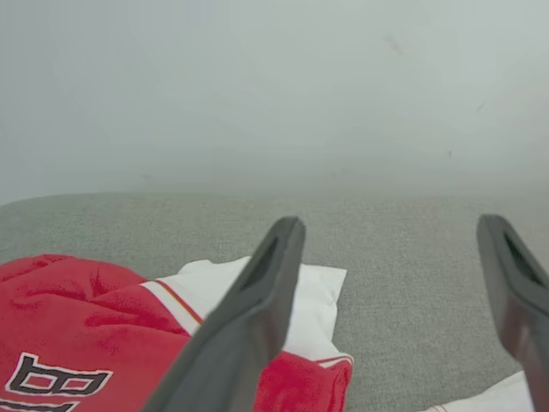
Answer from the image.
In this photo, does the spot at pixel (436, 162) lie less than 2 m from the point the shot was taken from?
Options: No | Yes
Yes
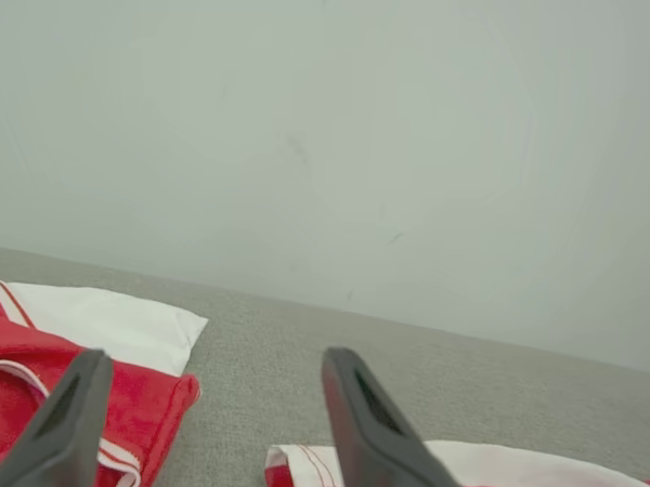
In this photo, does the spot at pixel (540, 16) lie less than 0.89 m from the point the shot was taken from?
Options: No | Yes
Yes
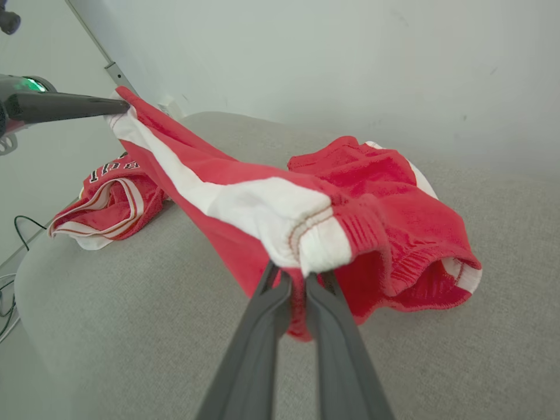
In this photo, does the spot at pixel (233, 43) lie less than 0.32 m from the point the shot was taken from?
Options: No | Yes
No
